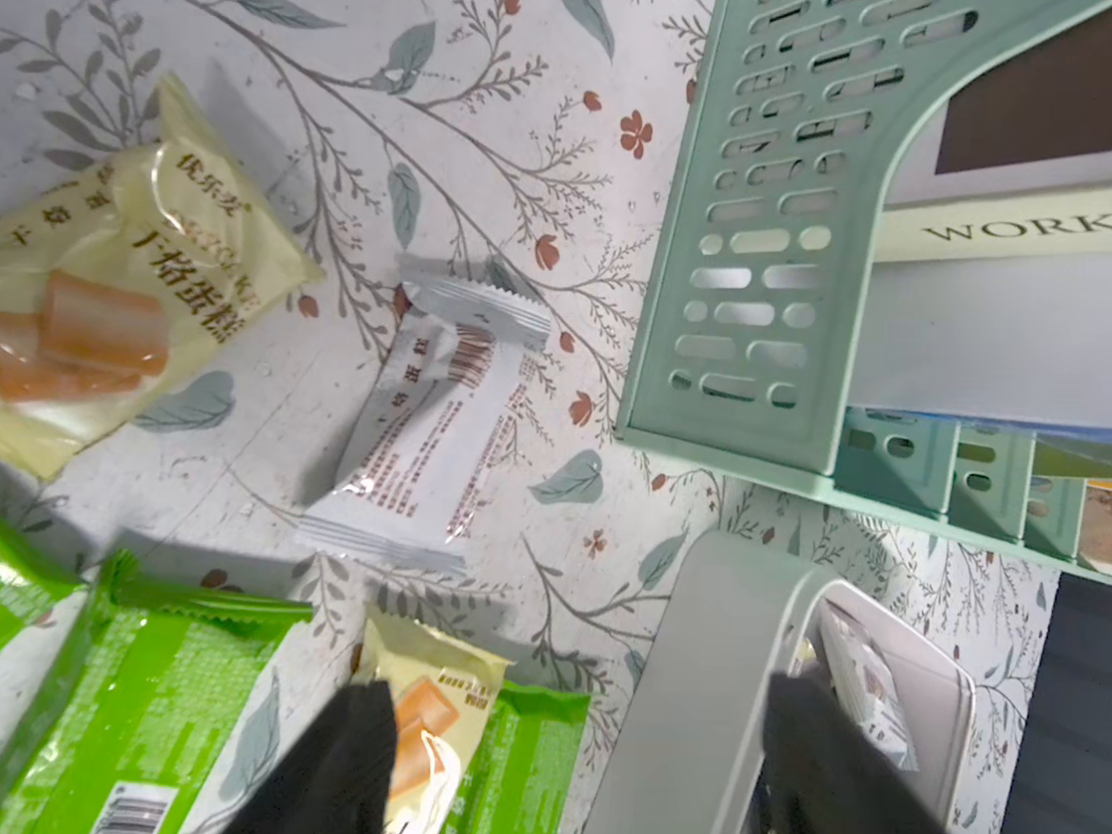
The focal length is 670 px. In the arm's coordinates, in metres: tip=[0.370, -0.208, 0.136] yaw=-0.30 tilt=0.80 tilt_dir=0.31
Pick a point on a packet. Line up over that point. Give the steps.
Packet: pixel (867, 688)
Where the gripper would land: (305, 524)
Offset right in the picture ≈ 0.258 m
Offset up in the picture ≈ -0.123 m
Picture right, in the arm's axes = (cos(yaw), sin(yaw)) = (cos(-0.30), sin(-0.30)) = (0.955, -0.296)
Picture up, in the arm's axes = (-sin(yaw), cos(yaw)) = (0.296, 0.955)
Move = offset right × picture right + offset up × picture up = 0.258 × (0.955, -0.296) + (-0.123) × (0.296, 0.955) = (0.210, -0.194) m
Target = tip + move = (0.370, -0.208) + (0.210, -0.194) = (0.580, -0.402) m
Distance to move = √(0.210² + (-0.194)²) = 0.286 m
Already lined up (within 0.02 m)? 0.286 ≥ 0.02, so no
